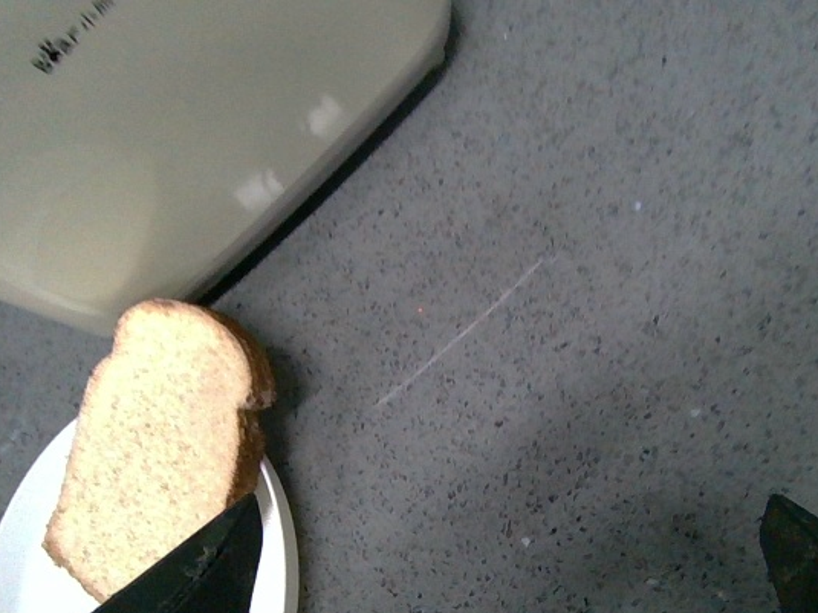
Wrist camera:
Q: how much further forward from the fingertips to the white plate @ x=28, y=600
a) 2.3 inches b) 4.9 inches c) 1.1 inches
A: b)
Q: How far forward of the tool tip is the bread @ x=167, y=450, along the tool axis?
a) 8.2 inches b) 5.0 inches
A: b)
Q: by how far is the white plate @ x=28, y=600 above or below the gripper axis in the wrist cam image
a) down 6.9 inches b) up 6.9 inches
A: a)
Q: Say whether the arm needs to shift left or right to align with the bread @ x=167, y=450.
a) right b) left
A: b)
